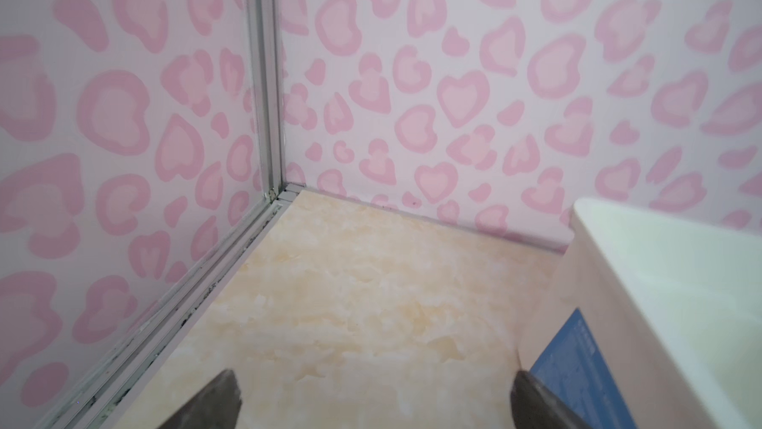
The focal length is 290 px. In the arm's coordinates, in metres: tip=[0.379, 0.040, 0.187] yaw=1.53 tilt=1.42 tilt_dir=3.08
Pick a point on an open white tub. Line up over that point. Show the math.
Open white tub: pixel (680, 278)
Going straight down, the gripper lands: below the image
Gap right in the image ~ 0.295 m
Gap up in the image ~ 0.134 m
Image right, in the arm's axes = (cos(yaw), sin(yaw)) = (cos(1.53), sin(1.53)) = (0.041, 0.999)
Image up, in the arm's axes = (-sin(yaw), cos(yaw)) = (-0.999, 0.041)
Move = gap right * image right + gap up * image up = 0.295 * (0.041, 0.999) + 0.134 * (-0.999, 0.041) = (-0.122, 0.300) m
Goal = tip + move = (0.379, 0.040) + (-0.122, 0.300) = (0.257, 0.340) m
Length of the move = sqrt((-0.122)**2 + 0.300**2) = 0.324 m
Already lined up (within 0.02 m)? 0.324 >= 0.02, so no
